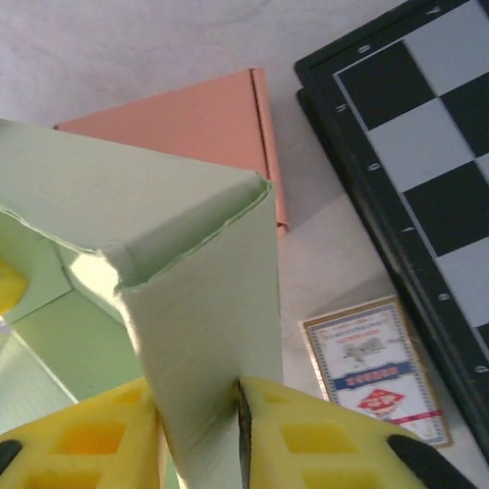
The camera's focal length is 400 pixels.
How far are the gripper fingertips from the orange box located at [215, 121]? Approx. 19.6 cm
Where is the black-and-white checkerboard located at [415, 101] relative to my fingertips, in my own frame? 12.0 cm right, 4.7 cm up, 16.6 cm forward
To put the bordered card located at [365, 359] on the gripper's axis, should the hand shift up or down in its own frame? Down
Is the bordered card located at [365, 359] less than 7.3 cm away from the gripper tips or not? No
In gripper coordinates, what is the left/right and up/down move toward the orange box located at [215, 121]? 1.0 cm right, 3.1 cm up
